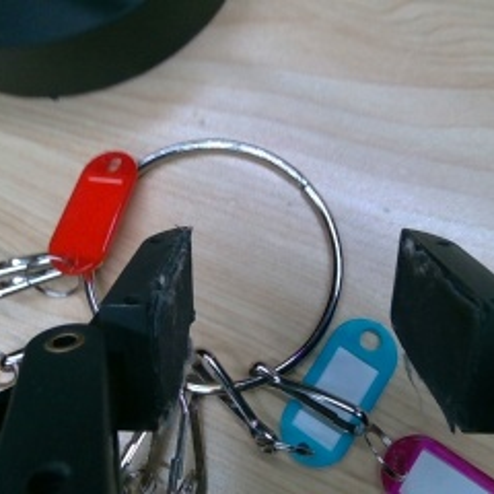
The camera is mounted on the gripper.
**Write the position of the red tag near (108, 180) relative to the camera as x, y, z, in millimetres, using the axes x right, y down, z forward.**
(-51, -23, 155)

